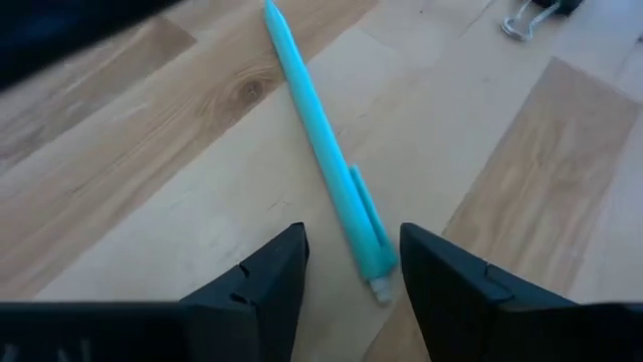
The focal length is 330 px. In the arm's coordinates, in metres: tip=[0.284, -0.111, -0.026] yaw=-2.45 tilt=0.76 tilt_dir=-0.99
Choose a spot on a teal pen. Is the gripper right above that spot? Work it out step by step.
Teal pen: at (319, 142)
Where the gripper would land: (353, 240)
Error right in the image: about -0.014 m
Error up in the image: about 0.026 m
Image right, in the arm's axes = (cos(yaw), sin(yaw)) = (cos(-2.45), sin(-2.45)) = (-0.770, -0.638)
Image up, in the arm's axes = (-sin(yaw), cos(yaw)) = (0.638, -0.770)
Move = error right * image right + error up * image up = -0.014 * (-0.770, -0.638) + 0.026 * (0.638, -0.770) = (0.027, -0.011) m
Target = tip + move = (0.284, -0.111) + (0.027, -0.011) = (0.311, -0.122) m
Length of the move = sqrt(0.027^2 + (-0.011)^2) = 0.029 m
Lined up (within 0.02 m)? 0.029 >= 0.02, so no
